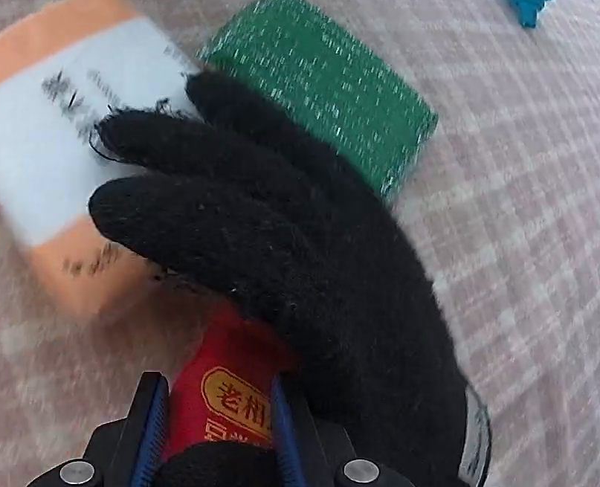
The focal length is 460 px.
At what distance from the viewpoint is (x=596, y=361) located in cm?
29.0

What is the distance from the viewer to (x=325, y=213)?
0.409 ft

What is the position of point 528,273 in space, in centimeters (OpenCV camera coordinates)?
(14.8, 1.7, 26.8)

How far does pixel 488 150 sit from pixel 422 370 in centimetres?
19.8

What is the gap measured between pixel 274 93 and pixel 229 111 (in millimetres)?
59

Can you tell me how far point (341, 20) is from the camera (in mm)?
254

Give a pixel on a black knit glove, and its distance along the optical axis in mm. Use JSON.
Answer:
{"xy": [291, 250], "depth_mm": 107}

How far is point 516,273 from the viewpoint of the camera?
10.30 inches

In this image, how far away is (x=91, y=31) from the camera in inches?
5.37

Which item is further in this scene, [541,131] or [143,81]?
[541,131]

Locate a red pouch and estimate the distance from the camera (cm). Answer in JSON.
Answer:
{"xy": [224, 406], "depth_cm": 11.0}

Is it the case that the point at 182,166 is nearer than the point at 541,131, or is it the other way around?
the point at 182,166

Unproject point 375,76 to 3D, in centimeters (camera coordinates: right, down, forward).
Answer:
(4.2, -8.7, 22.6)

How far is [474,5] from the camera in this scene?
33.8 centimetres

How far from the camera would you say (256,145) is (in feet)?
0.417

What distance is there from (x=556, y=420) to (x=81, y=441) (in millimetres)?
278

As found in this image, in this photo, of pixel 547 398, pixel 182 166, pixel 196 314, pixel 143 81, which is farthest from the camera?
pixel 547 398

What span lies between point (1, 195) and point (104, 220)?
0.041 m

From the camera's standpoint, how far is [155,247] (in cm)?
9.9
